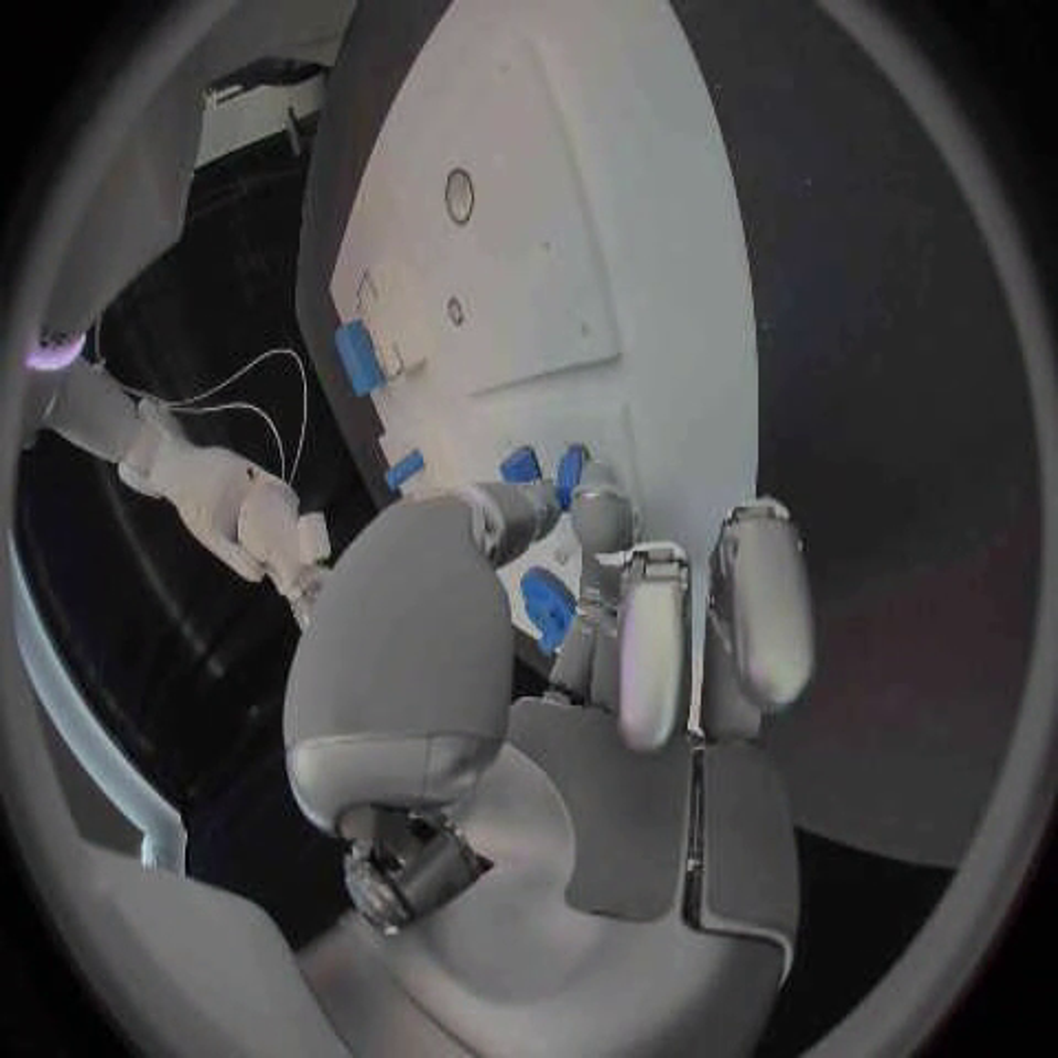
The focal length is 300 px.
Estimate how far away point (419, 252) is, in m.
0.137
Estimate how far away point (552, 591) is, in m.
0.223
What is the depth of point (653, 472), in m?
0.124
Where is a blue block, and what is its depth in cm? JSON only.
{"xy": [353, 342], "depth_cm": 23.2}
